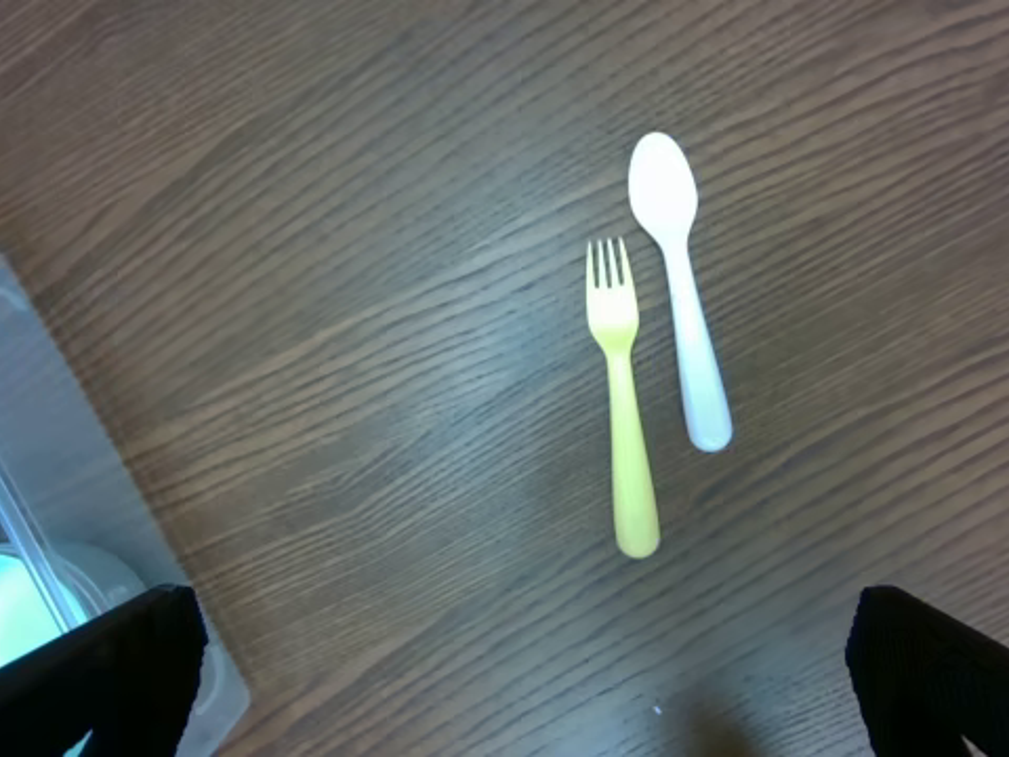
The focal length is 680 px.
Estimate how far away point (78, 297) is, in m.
0.379
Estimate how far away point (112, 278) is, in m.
0.377
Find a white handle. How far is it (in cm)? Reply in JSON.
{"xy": [701, 377], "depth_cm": 34.2}
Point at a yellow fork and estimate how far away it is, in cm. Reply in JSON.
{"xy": [612, 301], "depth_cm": 34.6}
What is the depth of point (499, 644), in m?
0.360
